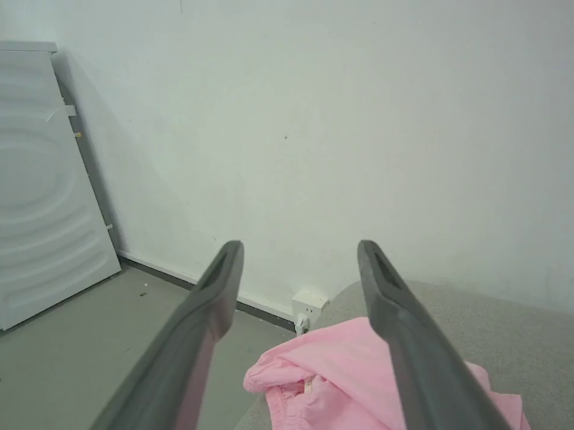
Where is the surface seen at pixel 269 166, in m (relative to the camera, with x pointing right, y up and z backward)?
(-0.039, 0.110, -0.679)

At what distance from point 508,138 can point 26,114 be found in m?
1.207

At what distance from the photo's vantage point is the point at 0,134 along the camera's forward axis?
863 mm

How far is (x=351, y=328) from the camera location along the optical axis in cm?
33.3

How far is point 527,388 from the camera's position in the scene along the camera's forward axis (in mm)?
248

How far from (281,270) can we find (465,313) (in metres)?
0.509

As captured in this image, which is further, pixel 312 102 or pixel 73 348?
pixel 73 348

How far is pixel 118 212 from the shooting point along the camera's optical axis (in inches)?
45.27

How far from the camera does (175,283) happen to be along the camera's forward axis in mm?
1173

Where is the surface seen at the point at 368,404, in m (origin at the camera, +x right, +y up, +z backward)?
(0.062, -0.147, -0.213)

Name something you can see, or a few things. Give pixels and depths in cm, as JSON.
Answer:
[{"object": "white panel", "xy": [2, 178], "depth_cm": 89.3}, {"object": "wall socket", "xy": [309, 301], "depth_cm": 77.2}, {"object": "garment", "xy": [343, 371], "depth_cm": 25.4}]

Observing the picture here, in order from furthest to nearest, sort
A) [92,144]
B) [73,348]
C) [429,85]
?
[92,144], [73,348], [429,85]

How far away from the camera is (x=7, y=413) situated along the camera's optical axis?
731mm

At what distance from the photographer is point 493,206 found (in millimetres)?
455

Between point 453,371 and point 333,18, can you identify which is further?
point 333,18

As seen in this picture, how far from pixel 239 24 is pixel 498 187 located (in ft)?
1.830

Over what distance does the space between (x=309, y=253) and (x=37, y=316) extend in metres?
1.064

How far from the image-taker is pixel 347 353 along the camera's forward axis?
274 mm
